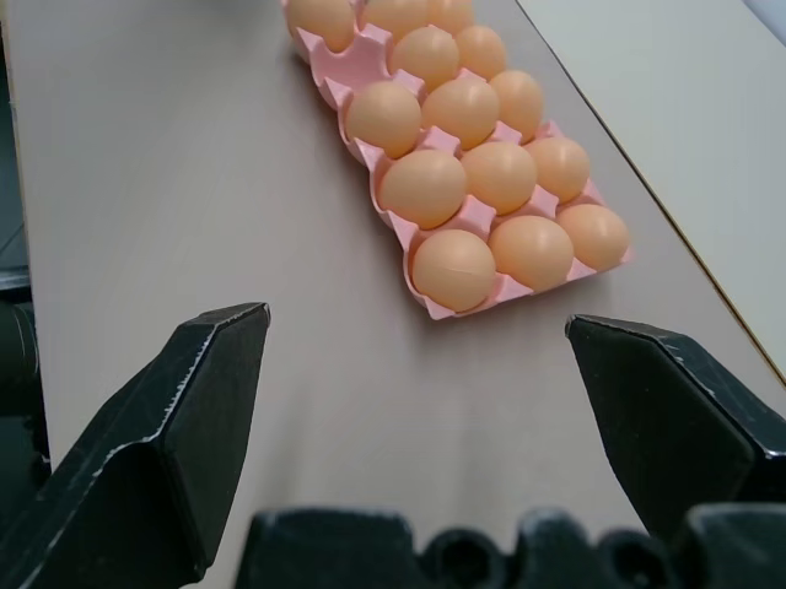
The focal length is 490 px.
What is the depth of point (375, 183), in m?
0.240
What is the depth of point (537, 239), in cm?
23.5
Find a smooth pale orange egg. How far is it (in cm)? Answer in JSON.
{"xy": [500, 168], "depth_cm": 24.7}
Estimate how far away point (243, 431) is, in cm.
8.7
